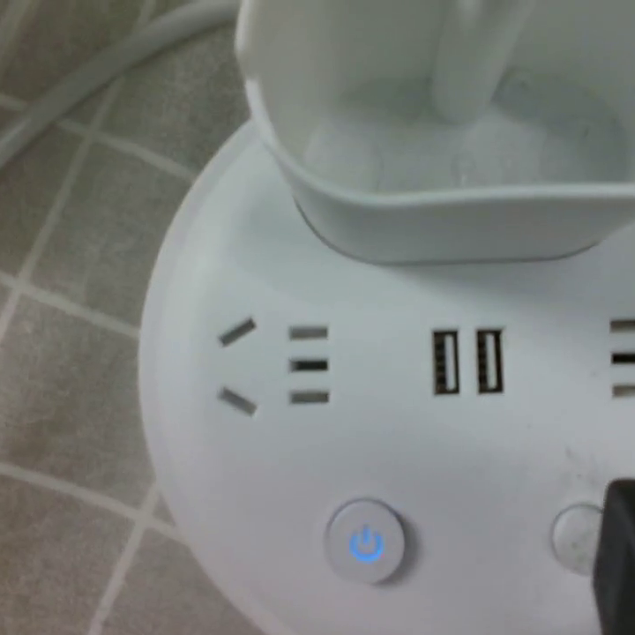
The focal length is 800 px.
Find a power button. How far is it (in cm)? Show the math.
Position in the image: (367, 530)
Endpoints: (365, 500), (365, 583)
Apparent span = 583 - 500 = 83 px
Actual span: about 1.6 cm
Distance from the camera = focal length * actual span / apparent span = 800 * 1.6 / 83 = 15.4 cm
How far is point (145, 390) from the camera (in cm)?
16.4
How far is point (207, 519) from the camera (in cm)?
15.9
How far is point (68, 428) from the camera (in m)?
0.186
